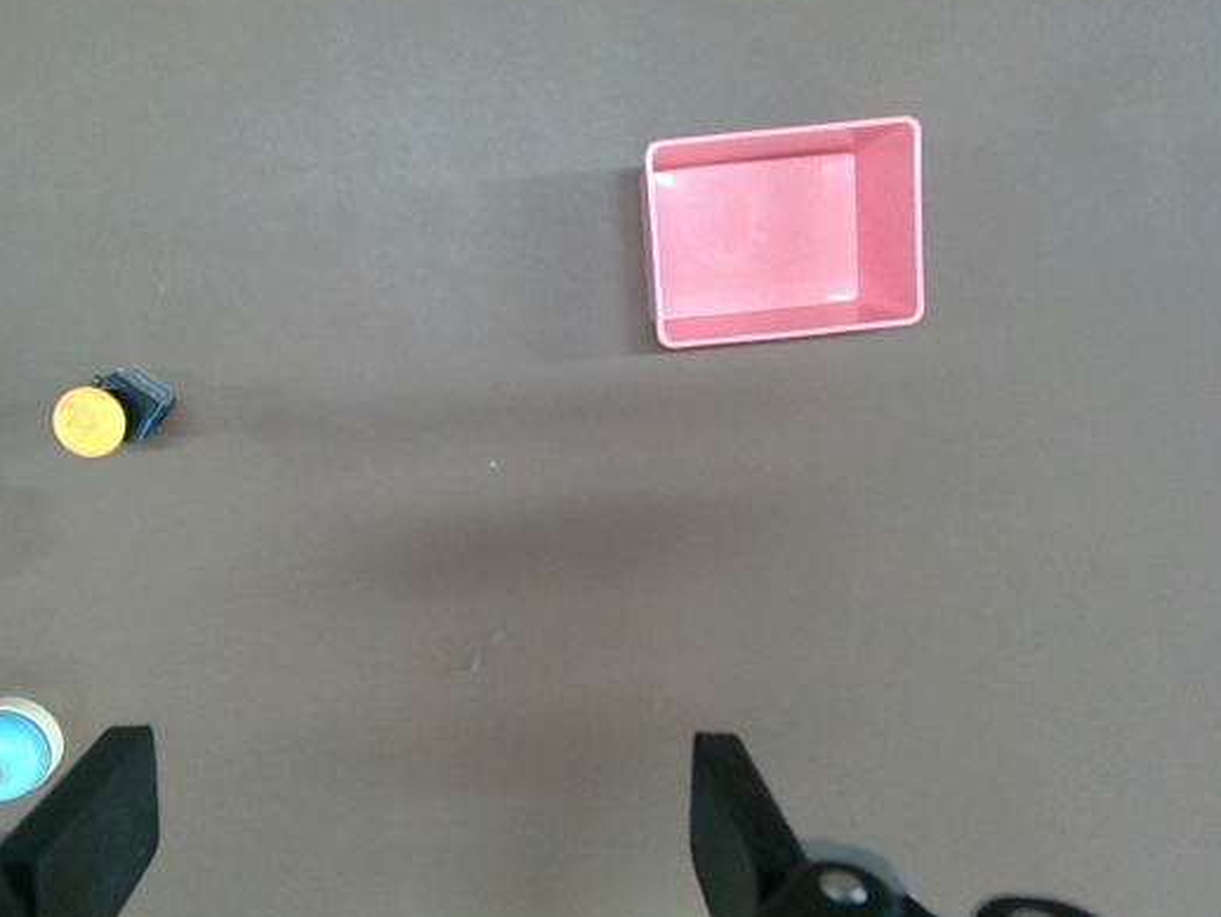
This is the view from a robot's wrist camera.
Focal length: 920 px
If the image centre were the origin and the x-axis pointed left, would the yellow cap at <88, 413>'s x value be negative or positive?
positive
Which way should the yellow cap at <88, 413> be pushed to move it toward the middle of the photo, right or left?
right
